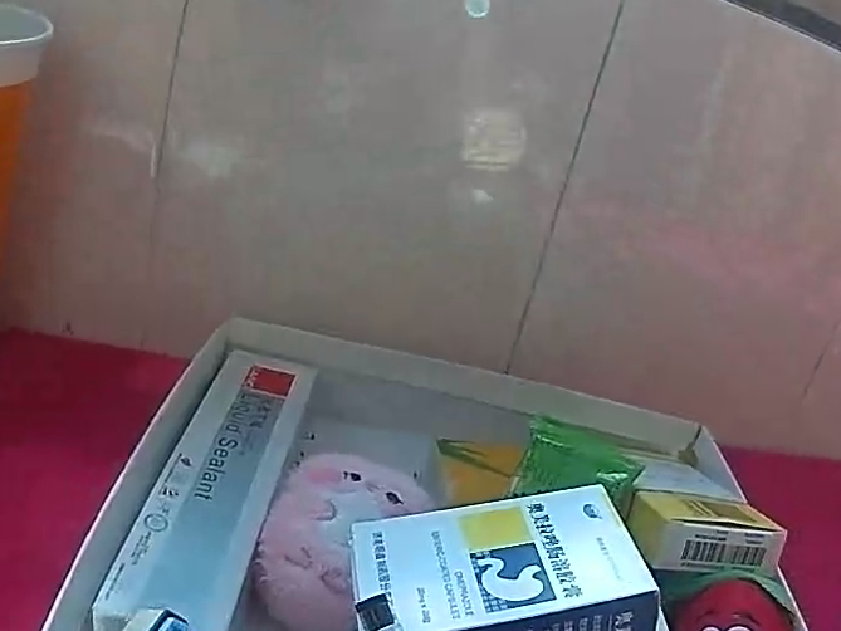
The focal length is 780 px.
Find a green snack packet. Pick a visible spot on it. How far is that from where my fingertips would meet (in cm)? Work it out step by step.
Where the fingertips would meet: pixel (518, 590), depth: about 13.1 cm
Green snack packet: pixel (568, 456), depth: about 30.8 cm
Forward = object depth - fingertip depth = 30.8 - 13.1 = 17.7 cm
Right of the fingertips: about 2.0 cm
Down from the fingertips: about -0.7 cm
Distance = sqrt(forward^2 + right^2 + down^2) = sqrt(17.7^2 + 2.0^2 + (-0.7)^2) = 17.8 cm
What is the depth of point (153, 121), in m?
0.315
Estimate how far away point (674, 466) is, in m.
0.360
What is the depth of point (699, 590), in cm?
28.1
